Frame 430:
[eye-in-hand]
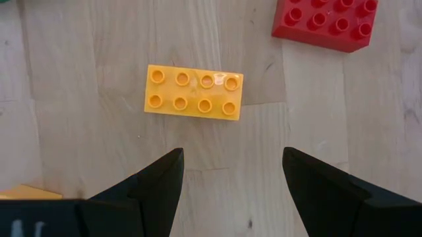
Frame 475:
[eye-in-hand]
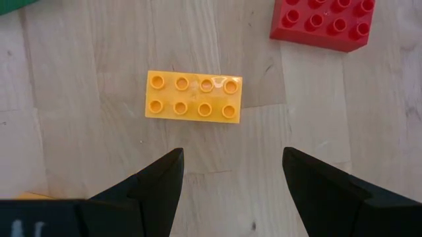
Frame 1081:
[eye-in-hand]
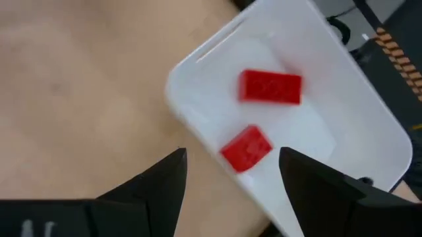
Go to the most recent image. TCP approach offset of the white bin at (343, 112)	4.2 in
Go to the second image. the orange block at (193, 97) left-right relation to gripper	Left
